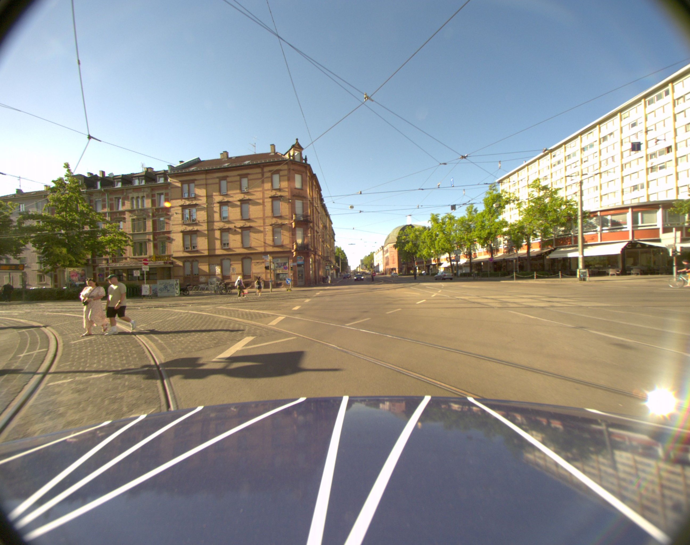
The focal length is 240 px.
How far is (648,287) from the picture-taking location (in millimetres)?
11119

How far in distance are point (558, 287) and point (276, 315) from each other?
13324mm

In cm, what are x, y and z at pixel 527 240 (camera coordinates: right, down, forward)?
(2878, -542, 3842)

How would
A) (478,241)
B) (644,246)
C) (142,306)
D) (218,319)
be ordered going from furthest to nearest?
(478,241), (644,246), (142,306), (218,319)

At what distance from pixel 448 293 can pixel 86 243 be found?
3945cm

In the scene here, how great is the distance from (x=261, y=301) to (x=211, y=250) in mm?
22983

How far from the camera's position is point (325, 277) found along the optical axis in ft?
143

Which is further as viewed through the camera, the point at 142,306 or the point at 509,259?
the point at 509,259

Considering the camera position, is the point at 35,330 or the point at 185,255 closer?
the point at 35,330

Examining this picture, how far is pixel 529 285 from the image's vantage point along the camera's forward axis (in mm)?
12813

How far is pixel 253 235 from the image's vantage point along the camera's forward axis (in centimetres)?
3266

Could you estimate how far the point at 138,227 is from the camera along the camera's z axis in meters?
35.6

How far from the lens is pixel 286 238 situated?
31835mm

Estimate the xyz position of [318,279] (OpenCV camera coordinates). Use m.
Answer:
(-4.32, 0.57, 37.21)

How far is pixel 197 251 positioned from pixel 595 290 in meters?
39.5

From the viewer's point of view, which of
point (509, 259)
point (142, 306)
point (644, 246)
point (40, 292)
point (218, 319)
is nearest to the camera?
point (218, 319)

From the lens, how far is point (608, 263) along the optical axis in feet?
98.1

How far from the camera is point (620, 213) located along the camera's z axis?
27.6 meters

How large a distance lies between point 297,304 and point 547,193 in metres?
35.6

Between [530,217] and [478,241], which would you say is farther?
[478,241]

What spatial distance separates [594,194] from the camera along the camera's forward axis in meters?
62.6

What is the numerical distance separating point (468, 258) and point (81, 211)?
64.6 m

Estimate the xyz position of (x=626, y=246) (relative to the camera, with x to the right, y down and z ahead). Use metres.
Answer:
(33.28, -3.47, 28.79)
